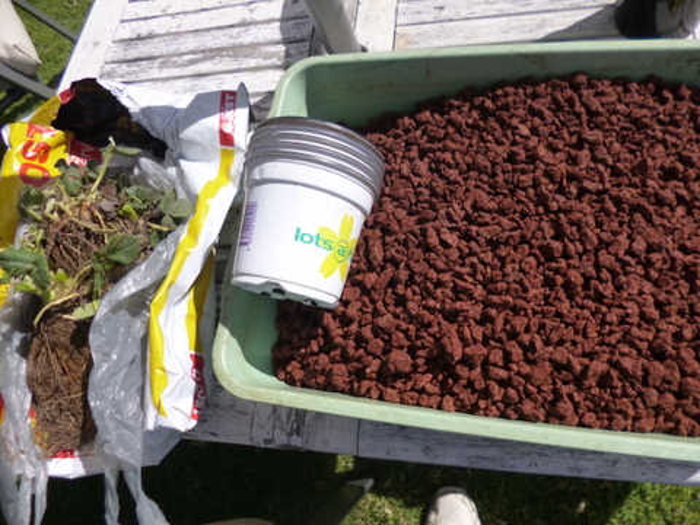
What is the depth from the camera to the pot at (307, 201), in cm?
49.3
